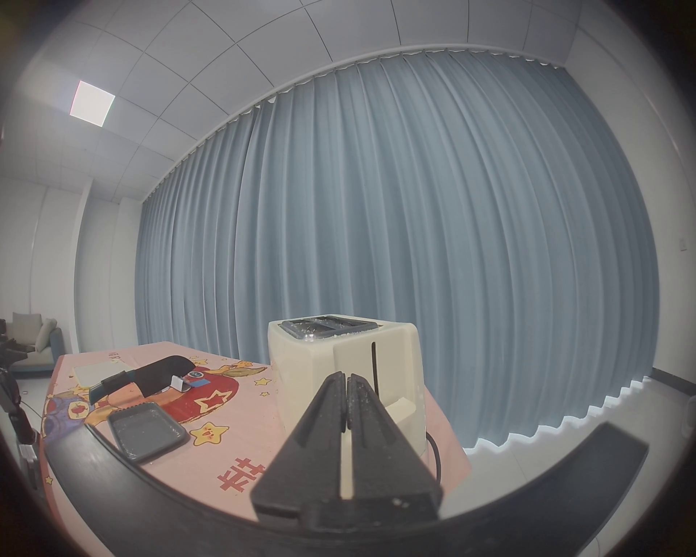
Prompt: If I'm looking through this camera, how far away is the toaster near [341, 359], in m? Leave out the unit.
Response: 0.131

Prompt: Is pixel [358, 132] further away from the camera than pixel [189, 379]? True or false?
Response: true

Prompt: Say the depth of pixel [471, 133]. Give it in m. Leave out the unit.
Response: 0.776

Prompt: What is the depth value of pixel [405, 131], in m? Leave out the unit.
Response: 0.896

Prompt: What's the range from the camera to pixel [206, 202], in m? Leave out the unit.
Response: 1.441

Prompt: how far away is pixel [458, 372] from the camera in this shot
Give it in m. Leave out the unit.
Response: 0.789

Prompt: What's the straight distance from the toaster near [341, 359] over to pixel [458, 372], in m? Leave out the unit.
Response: 0.952

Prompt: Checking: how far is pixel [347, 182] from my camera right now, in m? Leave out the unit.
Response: 0.987

